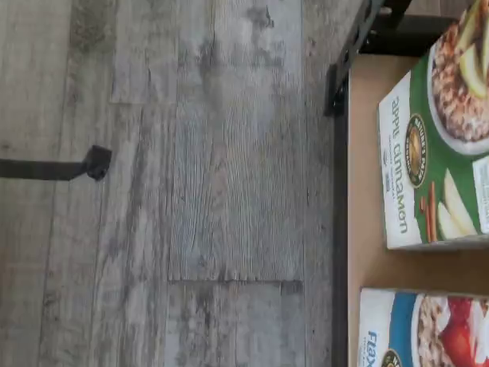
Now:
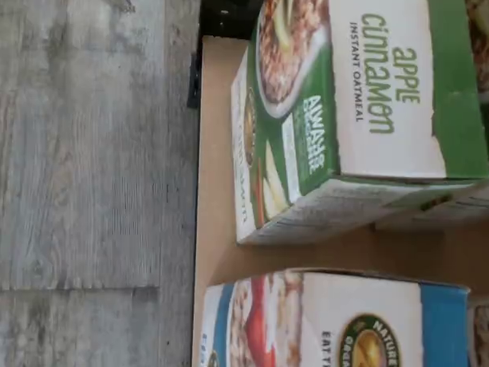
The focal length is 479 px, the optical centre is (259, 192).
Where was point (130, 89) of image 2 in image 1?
[272, 101]
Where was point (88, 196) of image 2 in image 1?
[240, 199]
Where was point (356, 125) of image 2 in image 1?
out of view
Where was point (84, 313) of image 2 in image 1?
[242, 302]
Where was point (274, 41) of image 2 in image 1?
[461, 84]
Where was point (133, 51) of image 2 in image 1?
[273, 64]
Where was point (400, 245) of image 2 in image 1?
out of view
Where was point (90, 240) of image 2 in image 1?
[243, 238]
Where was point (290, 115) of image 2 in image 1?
[487, 157]
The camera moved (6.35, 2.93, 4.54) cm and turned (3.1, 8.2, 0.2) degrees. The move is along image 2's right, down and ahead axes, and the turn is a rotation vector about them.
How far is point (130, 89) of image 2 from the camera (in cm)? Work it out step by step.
Match in image 1: (272, 101)
Lens distortion: small
Without the rotation = (272, 101) rotated by (-3.1, -8.2, -0.2) degrees = (203, 127)
Parallax in x = 203 - 130 = 73 px
Pixels from centre = 203 - 259 = -56 px
Depth = (focal length · move right - pixels from centre · move ahead) / parallax = (479 · 6.35 - (-56) · 4.54) / 73 = (3041.65 - (-254.24)) / 73 = 3295.89 / 73 = 45.1 cm
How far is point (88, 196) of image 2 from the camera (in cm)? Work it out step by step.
Match in image 1: (240, 199)
Lens distortion: small
Without the rotation = (240, 199) rotated by (-3.1, -8.2, -0.2) degrees = (170, 226)
Parallax in x = 170 - 88 = 82 px
Pixels from centre = 170 - 259 = -89 px
Depth = (focal length · move right - pixels from centre · move ahead) / parallax = (479 · 6.35 - (-89) · 4.54) / 82 = (3041.65 - (-404.06)) / 82 = 3445.71 / 82 = 42.0 cm
